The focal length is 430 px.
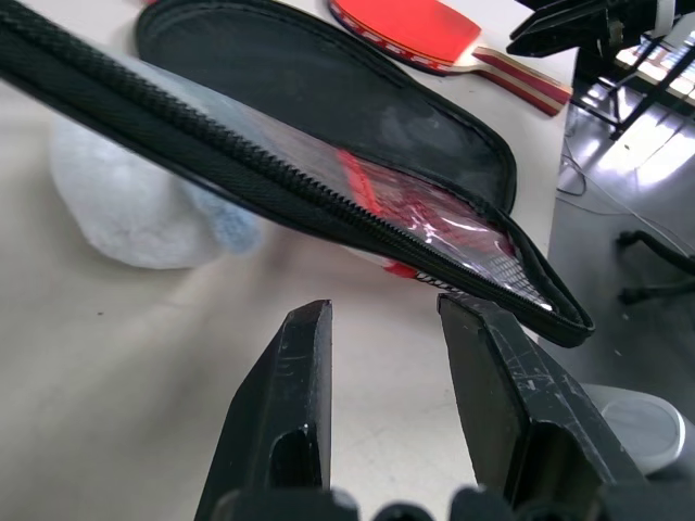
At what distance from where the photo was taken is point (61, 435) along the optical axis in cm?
13.5

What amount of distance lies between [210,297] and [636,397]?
0.394 metres

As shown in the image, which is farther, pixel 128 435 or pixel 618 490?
pixel 128 435

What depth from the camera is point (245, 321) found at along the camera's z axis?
176 millimetres

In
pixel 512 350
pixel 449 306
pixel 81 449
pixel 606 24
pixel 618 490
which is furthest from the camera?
pixel 606 24

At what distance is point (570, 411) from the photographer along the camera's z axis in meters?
0.060

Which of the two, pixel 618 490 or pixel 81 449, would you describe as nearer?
pixel 618 490

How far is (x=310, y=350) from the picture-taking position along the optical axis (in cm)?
7.3

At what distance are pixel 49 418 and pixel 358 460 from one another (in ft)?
0.349

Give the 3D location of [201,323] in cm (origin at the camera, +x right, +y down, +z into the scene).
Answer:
(-5.8, 2.4, 16.9)

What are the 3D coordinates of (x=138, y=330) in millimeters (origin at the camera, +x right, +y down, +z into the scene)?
(-78, 25, 159)

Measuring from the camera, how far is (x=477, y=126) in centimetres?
31.5

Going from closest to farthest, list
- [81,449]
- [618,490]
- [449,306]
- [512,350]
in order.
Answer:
[618,490], [512,350], [449,306], [81,449]

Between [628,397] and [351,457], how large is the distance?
34.6cm

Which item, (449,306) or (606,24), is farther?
(606,24)

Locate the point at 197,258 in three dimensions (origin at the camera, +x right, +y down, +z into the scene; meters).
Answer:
(-0.056, -0.002, 0.161)

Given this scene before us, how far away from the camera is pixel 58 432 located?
0.444ft

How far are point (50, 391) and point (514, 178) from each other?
27.9 centimetres

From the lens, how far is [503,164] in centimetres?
30.3

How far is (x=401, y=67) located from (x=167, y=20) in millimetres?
184

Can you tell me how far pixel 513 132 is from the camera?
35.1 centimetres

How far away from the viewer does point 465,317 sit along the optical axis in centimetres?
8.6

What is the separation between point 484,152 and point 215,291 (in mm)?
218
